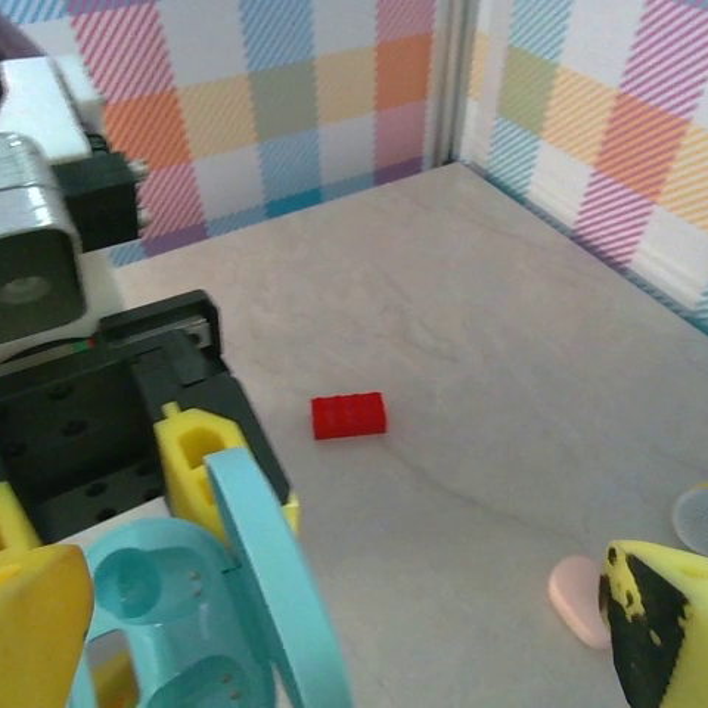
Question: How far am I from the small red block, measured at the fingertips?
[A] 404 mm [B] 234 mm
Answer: A

